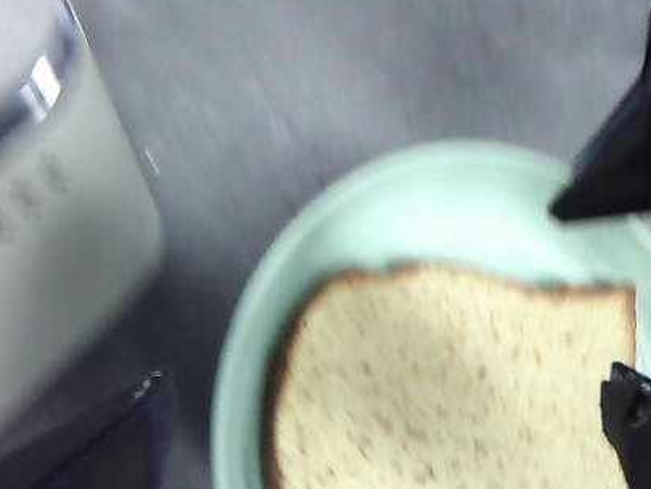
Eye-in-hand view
Query: Moving forward 0.24 m along where it's aimed, does the hand stay short of the toaster?
Result: no
Query: How far left/right must the TCP travel to sit in line with the toaster (m)?
Result: Roughly 0.141 m left.
